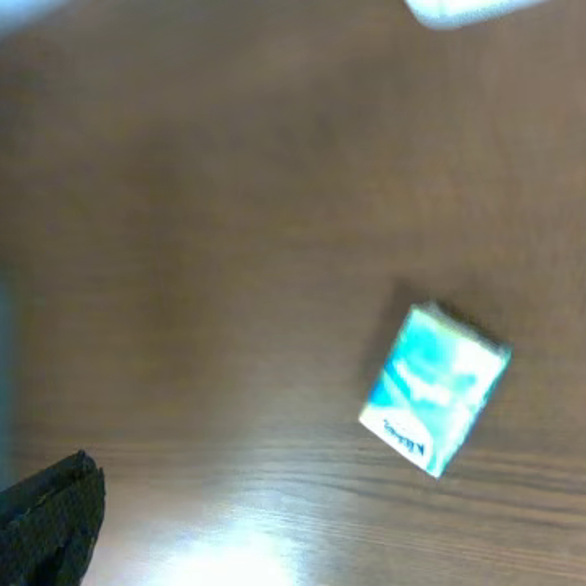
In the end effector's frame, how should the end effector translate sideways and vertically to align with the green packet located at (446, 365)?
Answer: 1.8 inches right, 2.8 inches down.
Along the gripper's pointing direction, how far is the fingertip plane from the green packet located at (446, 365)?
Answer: 6.0 inches.
